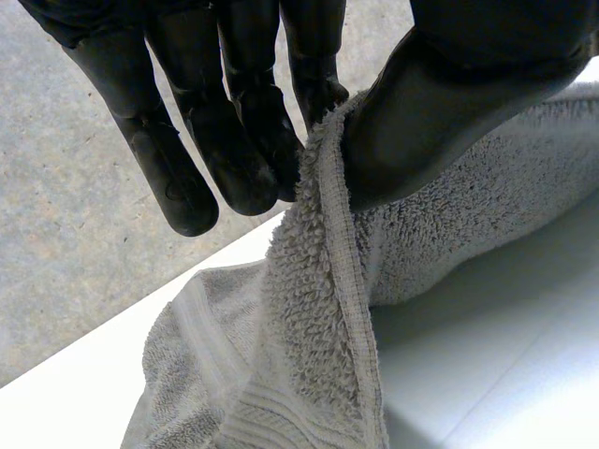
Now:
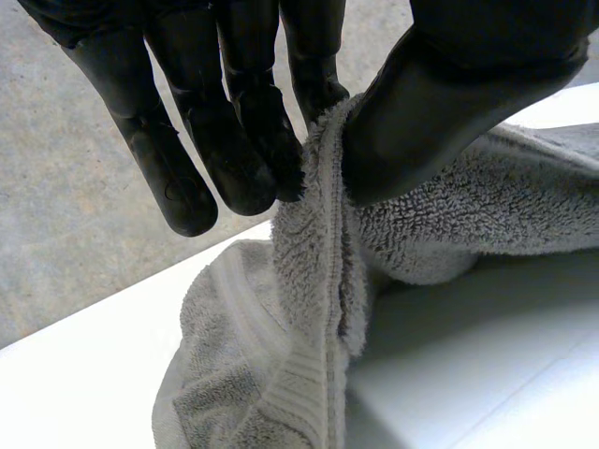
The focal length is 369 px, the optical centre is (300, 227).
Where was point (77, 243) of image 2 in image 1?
[35, 290]
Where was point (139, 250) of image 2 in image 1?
[104, 288]
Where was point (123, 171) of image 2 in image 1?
[76, 210]
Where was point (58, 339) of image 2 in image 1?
[21, 395]
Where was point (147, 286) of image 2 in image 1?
[115, 325]
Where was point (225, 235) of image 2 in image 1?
[191, 262]
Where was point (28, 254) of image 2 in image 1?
out of view
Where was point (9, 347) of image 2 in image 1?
out of view
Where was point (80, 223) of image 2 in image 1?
[37, 268]
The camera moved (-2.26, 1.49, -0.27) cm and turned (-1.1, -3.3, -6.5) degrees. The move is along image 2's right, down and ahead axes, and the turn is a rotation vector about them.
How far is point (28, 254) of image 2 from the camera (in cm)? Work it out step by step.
In image 1: out of view, so can't triangulate
Depth ≈ 55.1 cm
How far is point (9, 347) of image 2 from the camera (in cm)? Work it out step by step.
In image 1: out of view, so can't triangulate
Depth ≈ 54.2 cm
